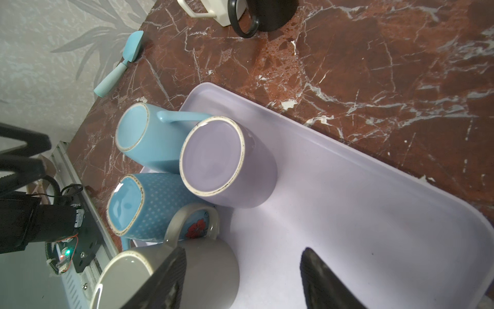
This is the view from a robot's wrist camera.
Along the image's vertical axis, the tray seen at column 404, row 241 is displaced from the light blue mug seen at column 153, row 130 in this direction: down.
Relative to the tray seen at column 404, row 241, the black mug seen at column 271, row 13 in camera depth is farther.
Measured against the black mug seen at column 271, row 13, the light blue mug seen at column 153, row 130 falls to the left in the image.
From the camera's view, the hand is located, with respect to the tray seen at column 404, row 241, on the left.
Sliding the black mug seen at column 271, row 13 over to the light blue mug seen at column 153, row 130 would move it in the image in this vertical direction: down.
